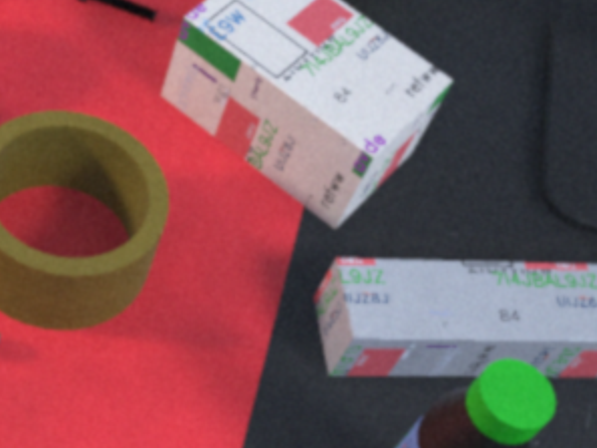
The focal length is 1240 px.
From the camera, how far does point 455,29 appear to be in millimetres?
774

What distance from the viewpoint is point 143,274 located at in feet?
1.904

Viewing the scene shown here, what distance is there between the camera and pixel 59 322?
569 mm

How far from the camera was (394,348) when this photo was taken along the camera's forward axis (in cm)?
59.0

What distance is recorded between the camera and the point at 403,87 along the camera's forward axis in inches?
25.32

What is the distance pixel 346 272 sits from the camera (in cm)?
59.6

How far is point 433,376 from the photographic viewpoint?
2.038 ft

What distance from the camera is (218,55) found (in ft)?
2.074
